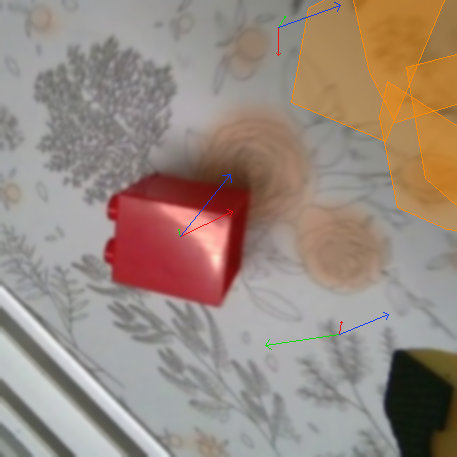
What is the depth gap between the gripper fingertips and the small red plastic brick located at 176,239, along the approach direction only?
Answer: 8 centimeters.
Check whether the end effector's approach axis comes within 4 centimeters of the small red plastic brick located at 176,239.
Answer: Yes.
